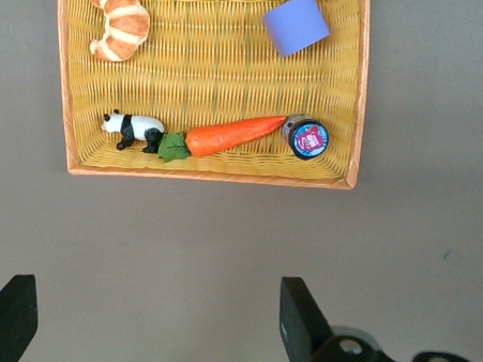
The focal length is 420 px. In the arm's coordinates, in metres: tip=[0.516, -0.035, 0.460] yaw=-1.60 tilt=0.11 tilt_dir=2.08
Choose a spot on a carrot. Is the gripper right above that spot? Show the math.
Carrot: at (206, 140)
Spot straight below the gripper: (205, 145)
Error right in the picture ≈ 0.002 m
Error up in the picture ≈ 0.006 m
Picture right, in the arm's axes = (cos(yaw), sin(yaw)) = (cos(-1.60), sin(-1.60)) = (-0.029, -1.000)
Picture up, in the arm's axes = (-sin(yaw), cos(yaw)) = (1.000, -0.029)
Move = error right · picture right + error up · picture up = 0.002 · (-0.029, -1.000) + 0.006 · (1.000, -0.029) = (0.006, -0.002) m
New position = tip + move = (0.516, -0.035) + (0.006, -0.002) = (0.522, -0.037) m
Length of the move = √(0.006² + (-0.002)²) = 0.006 m
Lined up (within 0.02 m)? 0.006 < 0.02, so yes
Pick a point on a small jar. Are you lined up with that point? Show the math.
Small jar: at (305, 134)
Spot straight below the gripper: (205, 145)
Error right in the picture ≈ 0.128 m
Error up in the picture ≈ 0.020 m
Picture right, in the arm's axes = (cos(yaw), sin(yaw)) = (cos(-1.60), sin(-1.60)) = (-0.029, -1.000)
Picture up, in the arm's axes = (-sin(yaw), cos(yaw)) = (1.000, -0.029)
Move = error right · picture right + error up · picture up = 0.128 · (-0.029, -1.000) + 0.020 · (1.000, -0.029) = (0.016, -0.129) m
New position = tip + move = (0.516, -0.035) + (0.016, -0.129) = (0.532, -0.164) m
Length of the move = √(0.016² + (-0.129)²) = 0.130 m
Lined up (within 0.02 m)? 0.130 ≥ 0.02, so no
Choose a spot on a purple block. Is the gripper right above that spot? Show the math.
Purple block: at (296, 25)
Spot straight below the gripper: (205, 145)
Error right in the picture ≈ 0.118 m
Error up in the picture ≈ 0.157 m
Picture right, in the arm's axes = (cos(yaw), sin(yaw)) = (cos(-1.60), sin(-1.60)) = (-0.029, -1.000)
Picture up, in the arm's axes = (-sin(yaw), cos(yaw)) = (1.000, -0.029)
Move = error right · picture right + error up · picture up = 0.118 · (-0.029, -1.000) + 0.157 · (1.000, -0.029) = (0.154, -0.123) m
New position = tip + move = (0.516, -0.035) + (0.154, -0.123) = (0.670, -0.158) m
Length of the move = √(0.154² + (-0.123)²) = 0.197 m
Lined up (within 0.02 m)? 0.197 ≥ 0.02, so no
